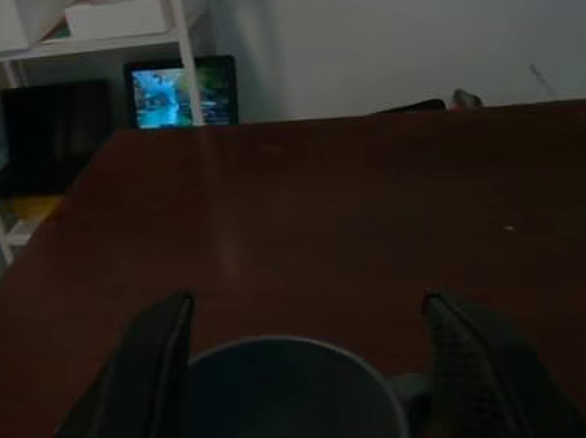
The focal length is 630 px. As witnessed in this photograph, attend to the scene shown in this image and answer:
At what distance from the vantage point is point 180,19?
3.696 ft

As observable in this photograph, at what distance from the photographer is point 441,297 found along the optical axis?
10.7 centimetres

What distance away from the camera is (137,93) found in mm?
1501

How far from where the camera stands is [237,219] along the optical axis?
0.481m

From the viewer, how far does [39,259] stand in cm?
46.6

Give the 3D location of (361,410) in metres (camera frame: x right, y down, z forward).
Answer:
(0.027, 0.076, 0.253)

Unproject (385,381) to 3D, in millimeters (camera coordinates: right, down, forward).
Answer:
(35, 61, 243)

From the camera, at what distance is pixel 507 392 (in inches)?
3.11

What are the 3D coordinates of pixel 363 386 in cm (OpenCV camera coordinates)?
(2.8, 6.6, 25.1)

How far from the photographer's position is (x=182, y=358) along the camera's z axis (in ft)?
0.287

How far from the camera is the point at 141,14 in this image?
1.139 meters

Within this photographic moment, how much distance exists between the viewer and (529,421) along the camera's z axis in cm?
7.6
